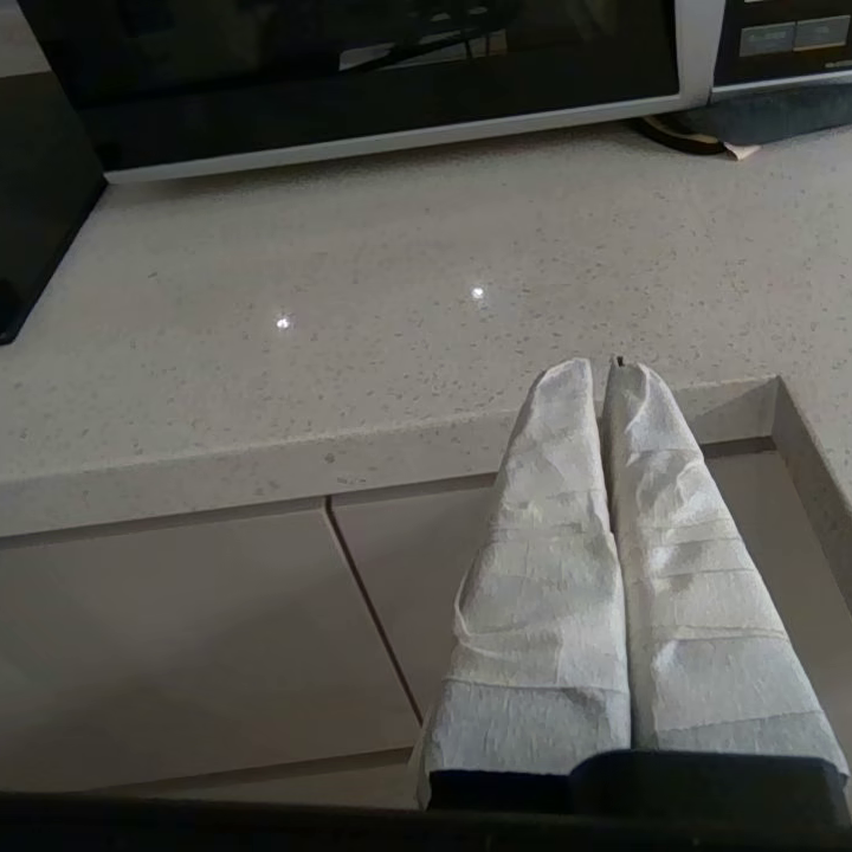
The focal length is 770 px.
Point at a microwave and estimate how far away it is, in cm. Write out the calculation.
Location: (214, 84)
Edges: (64, 91), (762, 91)
Apparent size = 762 - 64 = 698 px
True size ≈ 41.4 cm
Depth = focal length * true size / apparent size = 770 * 41.4 / 698 = 45.7 cm
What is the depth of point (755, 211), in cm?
43.1
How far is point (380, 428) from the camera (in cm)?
33.5
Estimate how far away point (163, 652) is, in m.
0.407
